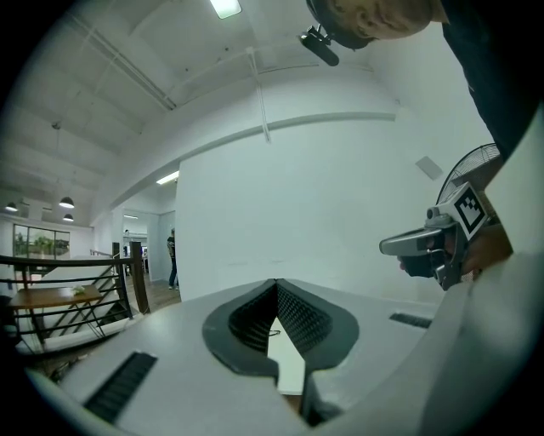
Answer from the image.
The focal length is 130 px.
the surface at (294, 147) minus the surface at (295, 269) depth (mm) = 136
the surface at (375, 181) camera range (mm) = 777
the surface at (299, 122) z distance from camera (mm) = 968
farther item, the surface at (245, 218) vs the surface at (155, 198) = surface at (155, 198)
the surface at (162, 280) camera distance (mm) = 3317
